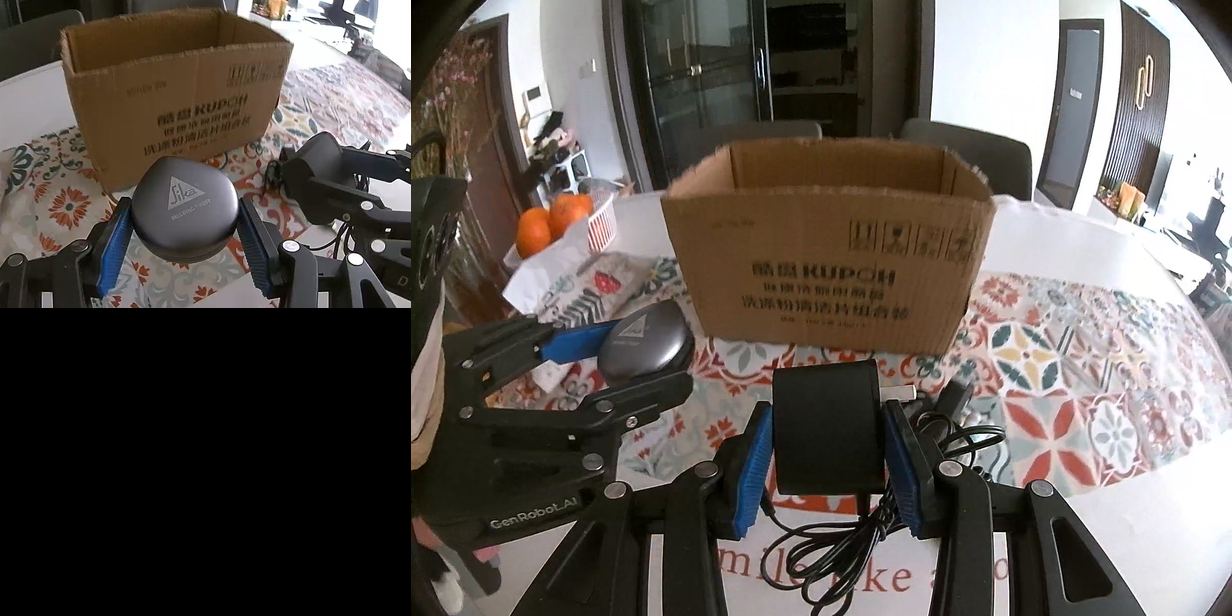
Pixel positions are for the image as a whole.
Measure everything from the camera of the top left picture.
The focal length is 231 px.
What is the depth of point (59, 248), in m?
0.20
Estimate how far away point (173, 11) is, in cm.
27.7
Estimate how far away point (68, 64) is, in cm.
15.4
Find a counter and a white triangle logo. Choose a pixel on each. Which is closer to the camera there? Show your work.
Counter: pixel (63, 208), depth ~ 23.3 cm
White triangle logo: pixel (182, 194), depth ~ 10.5 cm
Depths: 10.5 < 23.3
Answer: white triangle logo
